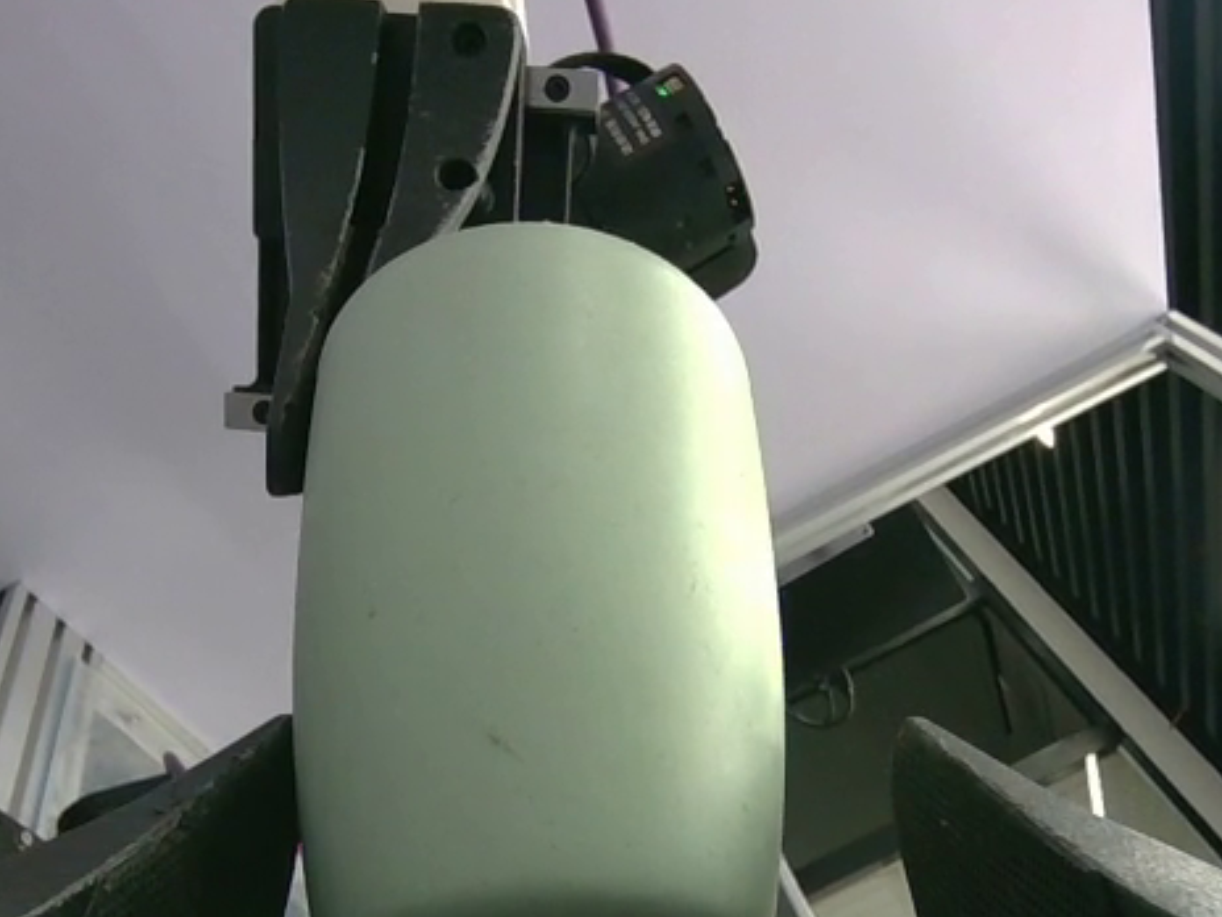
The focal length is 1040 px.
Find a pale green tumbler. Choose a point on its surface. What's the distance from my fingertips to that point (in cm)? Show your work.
Where the fingertips would meet: at (598, 736), depth ≈ 14.9 cm
Pale green tumbler: at (541, 649), depth ≈ 11.7 cm
Forward = object depth - fingertip depth = 11.7 - 14.9 = -3.2 cm
Right of the fingertips ≈ -0.6 cm
Down from the fingertips ≈ -1.4 cm
Straight-line distance = √(forward² + right² + down²) = √((-3.2)² + (-0.6)² + (-1.4)²) = 3.5 cm
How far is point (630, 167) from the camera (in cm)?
30.0
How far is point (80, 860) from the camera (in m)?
0.092
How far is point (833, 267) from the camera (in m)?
0.772
